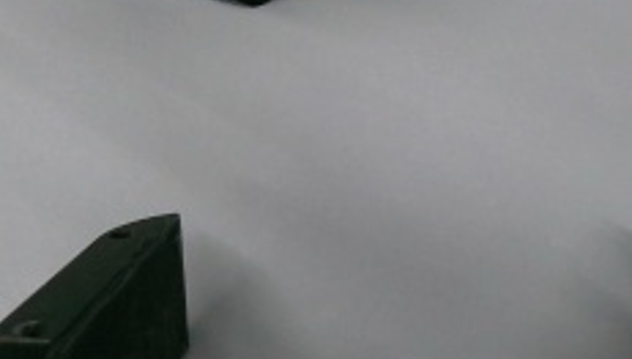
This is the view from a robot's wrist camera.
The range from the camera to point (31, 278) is 0.110 metres.
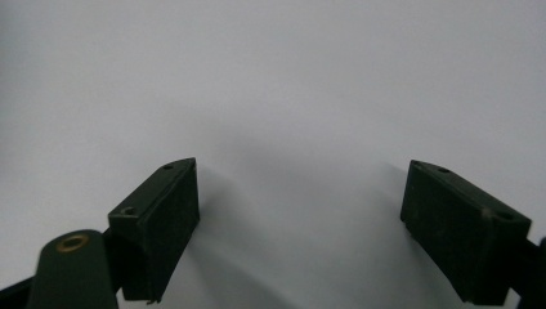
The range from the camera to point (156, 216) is 0.062 metres.
